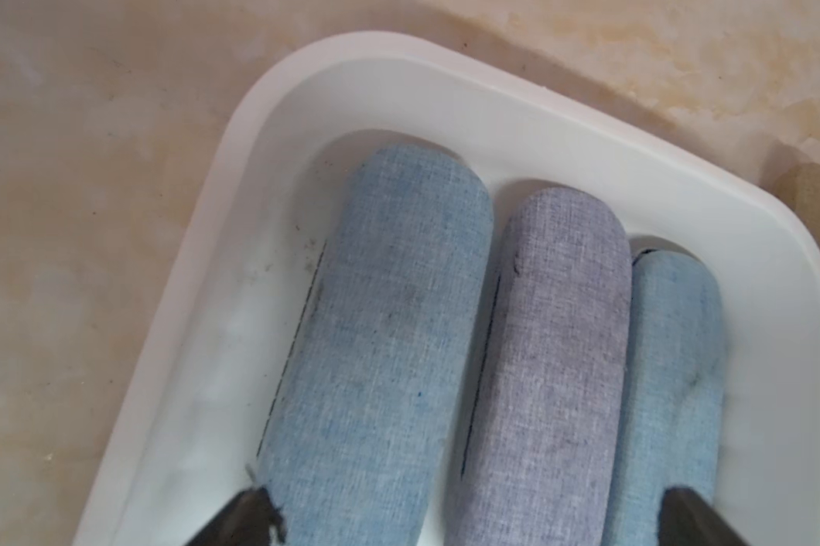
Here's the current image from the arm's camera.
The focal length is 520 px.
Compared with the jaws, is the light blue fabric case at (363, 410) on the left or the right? left
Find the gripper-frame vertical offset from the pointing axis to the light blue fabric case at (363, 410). down: 4.3 cm
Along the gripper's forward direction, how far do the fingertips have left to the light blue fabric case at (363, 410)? approx. 6.7 cm
